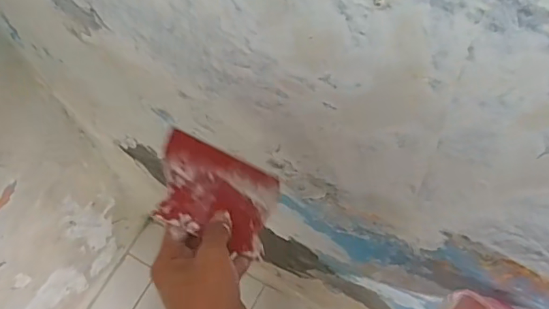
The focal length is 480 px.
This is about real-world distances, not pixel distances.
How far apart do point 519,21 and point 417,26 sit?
0.052m

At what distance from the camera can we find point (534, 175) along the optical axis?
32.5 centimetres

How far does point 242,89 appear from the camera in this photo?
439 millimetres

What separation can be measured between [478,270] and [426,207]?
11.8 centimetres

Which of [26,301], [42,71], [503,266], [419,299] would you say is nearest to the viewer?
[503,266]

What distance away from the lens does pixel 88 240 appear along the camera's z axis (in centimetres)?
124.0

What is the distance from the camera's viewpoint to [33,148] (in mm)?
886

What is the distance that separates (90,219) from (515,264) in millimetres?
1017

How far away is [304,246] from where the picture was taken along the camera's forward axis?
0.802 metres

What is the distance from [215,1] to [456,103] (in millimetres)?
177

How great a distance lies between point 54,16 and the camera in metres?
0.535

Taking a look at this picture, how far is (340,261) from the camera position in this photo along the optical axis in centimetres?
74.0

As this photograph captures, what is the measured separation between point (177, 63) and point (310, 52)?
178 millimetres

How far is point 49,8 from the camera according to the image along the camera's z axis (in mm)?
524

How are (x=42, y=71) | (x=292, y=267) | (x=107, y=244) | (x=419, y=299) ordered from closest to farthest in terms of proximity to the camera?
(x=419, y=299) → (x=42, y=71) → (x=292, y=267) → (x=107, y=244)

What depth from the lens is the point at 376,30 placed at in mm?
283

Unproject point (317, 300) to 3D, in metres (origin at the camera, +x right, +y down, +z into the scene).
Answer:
(0.124, 0.417, 1.383)

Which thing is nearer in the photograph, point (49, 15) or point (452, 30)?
point (452, 30)

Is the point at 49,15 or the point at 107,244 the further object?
the point at 107,244

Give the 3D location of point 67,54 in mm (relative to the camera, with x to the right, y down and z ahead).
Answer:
(-268, -130, 627)

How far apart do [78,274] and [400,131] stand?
3.716 ft

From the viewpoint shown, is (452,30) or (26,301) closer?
(452,30)

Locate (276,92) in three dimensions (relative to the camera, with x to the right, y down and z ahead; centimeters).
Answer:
(0.2, -5.2, 40.6)
